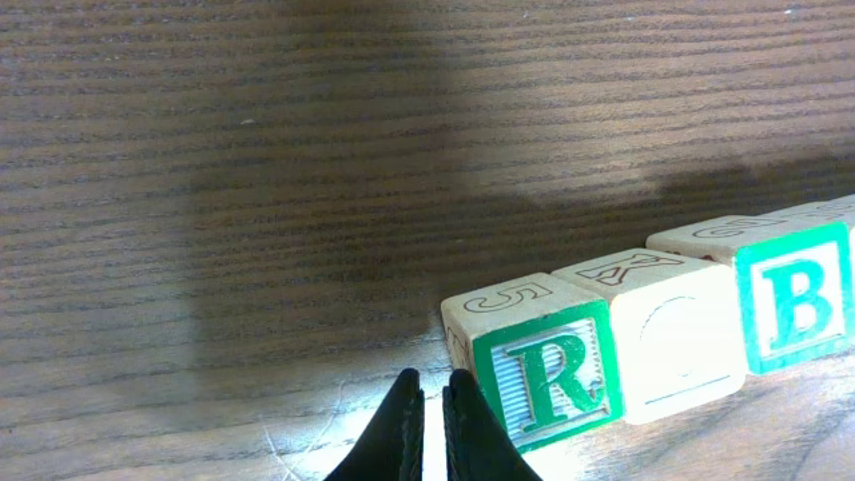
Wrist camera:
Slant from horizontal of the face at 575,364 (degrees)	2
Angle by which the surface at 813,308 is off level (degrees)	0
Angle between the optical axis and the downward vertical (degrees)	11
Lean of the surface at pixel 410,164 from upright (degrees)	90
